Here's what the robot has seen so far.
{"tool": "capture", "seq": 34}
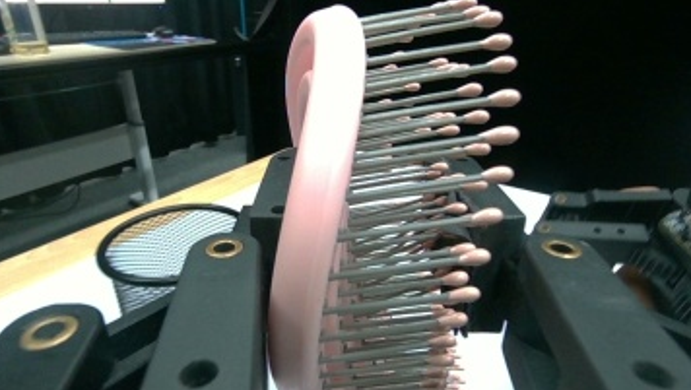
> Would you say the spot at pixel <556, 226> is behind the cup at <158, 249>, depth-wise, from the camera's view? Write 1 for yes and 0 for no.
0
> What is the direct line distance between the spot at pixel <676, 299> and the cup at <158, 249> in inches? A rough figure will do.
11 in.
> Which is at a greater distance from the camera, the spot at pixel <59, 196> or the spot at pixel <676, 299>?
The spot at pixel <59, 196>.
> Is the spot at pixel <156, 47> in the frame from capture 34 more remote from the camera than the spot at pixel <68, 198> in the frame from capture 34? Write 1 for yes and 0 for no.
0
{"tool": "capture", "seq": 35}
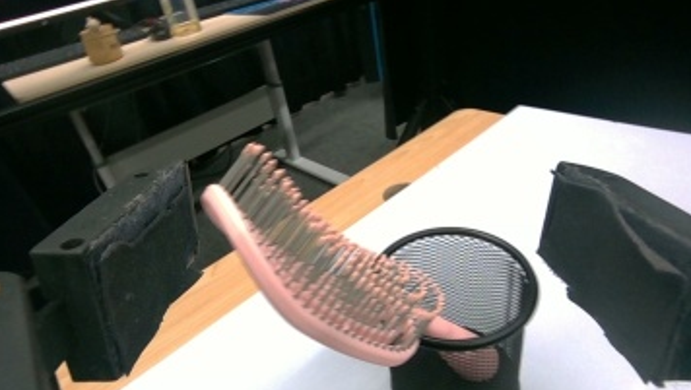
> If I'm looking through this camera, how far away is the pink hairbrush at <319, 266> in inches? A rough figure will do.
5 in.
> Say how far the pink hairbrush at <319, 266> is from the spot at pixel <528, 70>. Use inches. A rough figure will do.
50 in.
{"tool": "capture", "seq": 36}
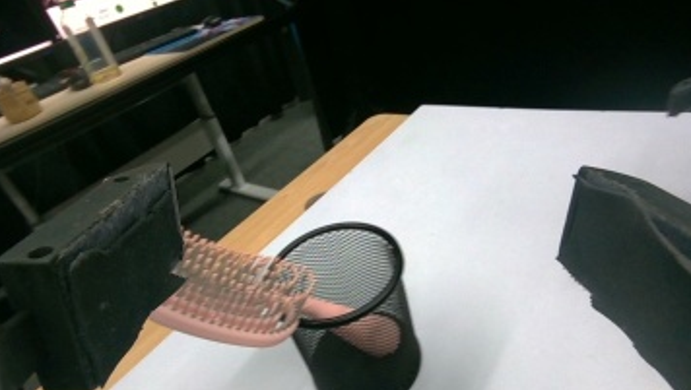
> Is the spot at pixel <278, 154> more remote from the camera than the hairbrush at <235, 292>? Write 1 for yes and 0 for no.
1
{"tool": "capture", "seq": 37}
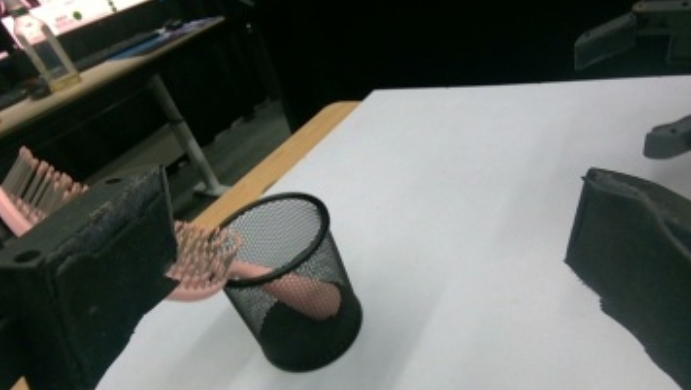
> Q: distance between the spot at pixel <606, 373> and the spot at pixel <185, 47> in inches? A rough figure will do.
50 in.
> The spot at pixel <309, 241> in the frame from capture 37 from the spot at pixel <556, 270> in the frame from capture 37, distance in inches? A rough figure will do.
7 in.
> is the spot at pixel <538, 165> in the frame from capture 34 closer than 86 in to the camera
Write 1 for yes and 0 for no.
1
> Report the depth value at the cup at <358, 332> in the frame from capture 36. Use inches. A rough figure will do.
9 in.
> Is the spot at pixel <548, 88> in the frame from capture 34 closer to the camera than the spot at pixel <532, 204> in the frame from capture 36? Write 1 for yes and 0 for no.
0
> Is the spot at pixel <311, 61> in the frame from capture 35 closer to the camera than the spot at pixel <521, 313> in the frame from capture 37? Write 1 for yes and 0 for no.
0
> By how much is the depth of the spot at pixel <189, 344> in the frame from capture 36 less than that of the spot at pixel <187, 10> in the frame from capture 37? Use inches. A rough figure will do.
73 in.
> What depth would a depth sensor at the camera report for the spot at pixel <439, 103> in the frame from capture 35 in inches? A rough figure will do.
60 in.
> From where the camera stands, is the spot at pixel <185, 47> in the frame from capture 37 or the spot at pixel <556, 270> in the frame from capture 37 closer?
The spot at pixel <556, 270> in the frame from capture 37.
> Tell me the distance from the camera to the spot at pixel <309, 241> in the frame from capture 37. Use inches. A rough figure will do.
12 in.
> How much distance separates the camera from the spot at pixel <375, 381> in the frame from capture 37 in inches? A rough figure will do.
11 in.
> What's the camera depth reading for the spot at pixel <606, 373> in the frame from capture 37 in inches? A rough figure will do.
10 in.
